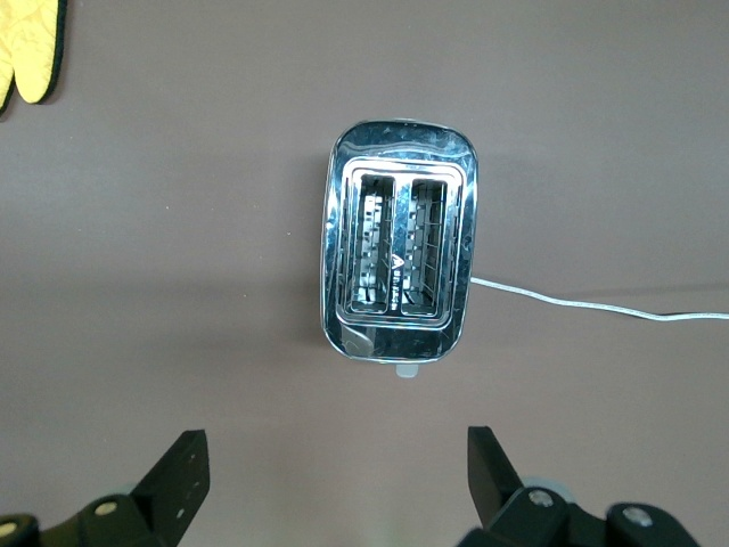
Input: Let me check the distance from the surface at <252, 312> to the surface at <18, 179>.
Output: Approx. 14.5 in
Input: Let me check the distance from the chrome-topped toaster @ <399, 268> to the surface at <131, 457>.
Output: Approx. 20.7 in
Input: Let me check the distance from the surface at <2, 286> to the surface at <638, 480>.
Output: Approx. 39.1 in
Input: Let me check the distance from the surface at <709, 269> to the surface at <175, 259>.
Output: Approx. 30.4 in
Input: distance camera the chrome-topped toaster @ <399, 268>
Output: Approx. 17.9 in
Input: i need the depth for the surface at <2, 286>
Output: Approx. 24.5 in
